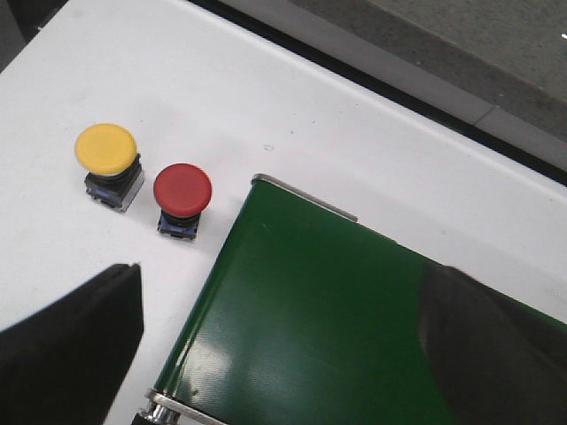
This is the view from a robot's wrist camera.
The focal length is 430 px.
The depth of the spot at pixel (342, 52) exceeds that of the spot at pixel (194, 370) by 18.4 cm.
Of the spot at pixel (89, 289) and the spot at pixel (136, 84), nearest the camera position is the spot at pixel (89, 289).
The camera sees the spot at pixel (247, 305) at a depth of 27.6 cm.
